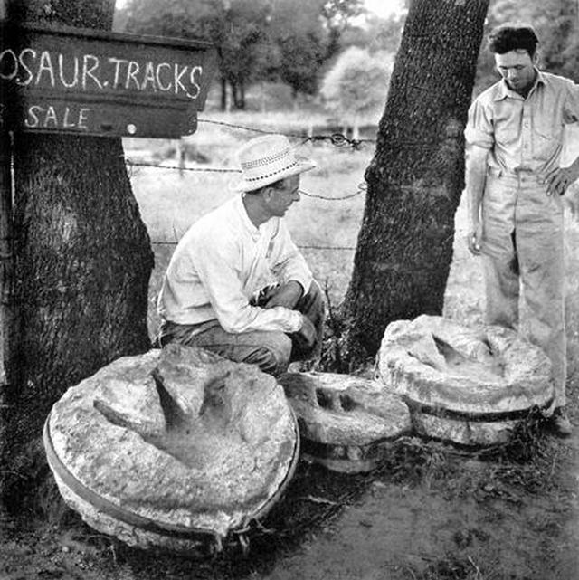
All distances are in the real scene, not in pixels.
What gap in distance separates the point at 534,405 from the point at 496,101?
5.80 feet

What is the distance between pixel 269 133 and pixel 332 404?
5.16 ft

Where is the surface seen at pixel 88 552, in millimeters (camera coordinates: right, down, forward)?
(-813, 1060, 2820)

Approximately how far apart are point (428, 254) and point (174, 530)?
2.76 metres

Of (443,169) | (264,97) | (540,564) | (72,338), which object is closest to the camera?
(540,564)

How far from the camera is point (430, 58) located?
14.7 feet

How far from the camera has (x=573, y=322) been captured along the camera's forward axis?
19.1 feet

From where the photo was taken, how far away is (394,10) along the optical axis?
19.3 feet

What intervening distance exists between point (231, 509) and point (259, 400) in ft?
2.05

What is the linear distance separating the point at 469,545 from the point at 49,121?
2.57 m

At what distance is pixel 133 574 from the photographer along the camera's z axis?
270cm

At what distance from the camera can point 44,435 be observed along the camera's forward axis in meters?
2.90

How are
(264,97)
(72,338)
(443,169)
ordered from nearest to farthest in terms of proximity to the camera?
(72,338)
(443,169)
(264,97)

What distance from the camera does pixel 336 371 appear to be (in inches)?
187

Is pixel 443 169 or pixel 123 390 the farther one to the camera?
pixel 443 169

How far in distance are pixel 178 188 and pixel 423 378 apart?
6.54 metres

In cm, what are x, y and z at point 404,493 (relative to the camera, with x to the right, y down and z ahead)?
(56, 98, 338)

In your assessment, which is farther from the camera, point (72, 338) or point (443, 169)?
point (443, 169)

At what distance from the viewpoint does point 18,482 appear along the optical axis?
3283mm

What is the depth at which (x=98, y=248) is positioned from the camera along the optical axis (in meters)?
3.56

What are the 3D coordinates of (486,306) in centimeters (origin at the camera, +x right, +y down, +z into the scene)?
(127, 11, 452)

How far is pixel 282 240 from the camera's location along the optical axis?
12.7 feet

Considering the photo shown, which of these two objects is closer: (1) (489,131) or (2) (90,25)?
(2) (90,25)
